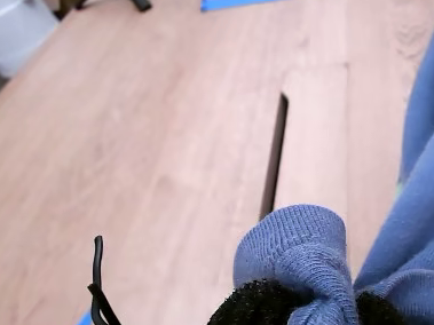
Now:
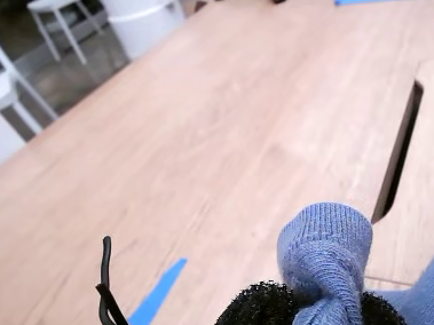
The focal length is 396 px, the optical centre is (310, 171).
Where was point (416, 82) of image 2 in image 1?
[282, 95]
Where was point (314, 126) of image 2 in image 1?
[196, 151]
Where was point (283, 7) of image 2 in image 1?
[150, 15]
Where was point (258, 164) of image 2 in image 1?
[149, 199]
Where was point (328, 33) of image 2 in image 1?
[198, 46]
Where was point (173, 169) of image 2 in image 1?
[66, 218]
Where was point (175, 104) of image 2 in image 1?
[55, 144]
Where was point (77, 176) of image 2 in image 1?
out of view
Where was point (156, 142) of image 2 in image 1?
[42, 190]
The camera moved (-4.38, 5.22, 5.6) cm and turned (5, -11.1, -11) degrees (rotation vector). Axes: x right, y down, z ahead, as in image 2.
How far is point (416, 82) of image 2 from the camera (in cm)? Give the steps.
Match in image 1: (282, 95)
Lens distortion: small
Corrected for the turn = (282, 95) rotated by (-5, 11.1, 11) degrees = (370, 133)
Parallax in y = 133 - 82 = 51 px
Pixels from centre = 133 - 171 = -38 px
Depth = (focal length × move down - pixels from centre × move ahead) / parallax = (396 × 5.22 - (-38) × 5.6) / 51 = (2067.12 - (-212.8)) / 51 = 2279.92 / 51 = 44.7 cm
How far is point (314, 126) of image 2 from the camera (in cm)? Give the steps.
Match in image 1: (196, 151)
Lens distortion: small
Corrected for the turn = (196, 151) rotated by (-5, 11.1, 11) degrees = (278, 172)
Parallax in y = 172 - 126 = 46 px
Pixels from centre = 172 - 171 = 1 px
Depth = (focal length × move down - pixels from centre × move ahead) / parallax = (396 × 5.22 - 1 × 5.6) / 46 = (2067.12 - 5.6) / 46 = 2061.52 / 46 = 44.8 cm
